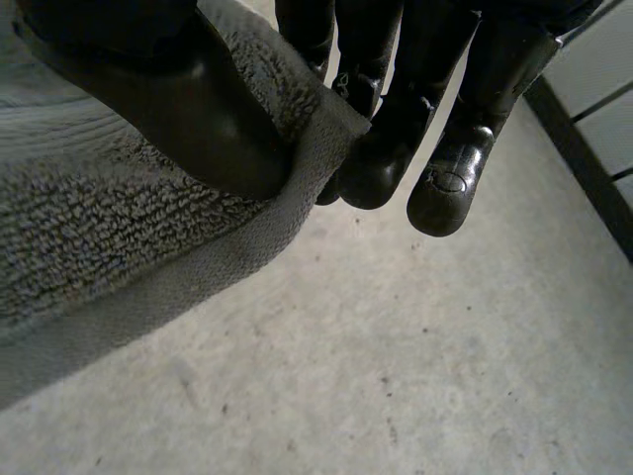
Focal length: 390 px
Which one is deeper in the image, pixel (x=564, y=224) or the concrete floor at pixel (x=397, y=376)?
Pixel (x=564, y=224) is more distant.
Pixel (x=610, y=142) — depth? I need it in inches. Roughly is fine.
I'd estimate 50 in.
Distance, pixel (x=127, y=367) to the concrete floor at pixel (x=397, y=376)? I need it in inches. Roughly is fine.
Somewhere around 16 in.
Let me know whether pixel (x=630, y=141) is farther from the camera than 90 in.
No
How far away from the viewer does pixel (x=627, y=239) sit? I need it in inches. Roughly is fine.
About 49 in.
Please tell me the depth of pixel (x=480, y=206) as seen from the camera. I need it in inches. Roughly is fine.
Around 37 in.
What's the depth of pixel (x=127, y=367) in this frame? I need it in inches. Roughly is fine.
It's roughly 19 in from the lens.
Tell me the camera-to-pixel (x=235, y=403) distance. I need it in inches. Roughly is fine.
The depth is 21 in.
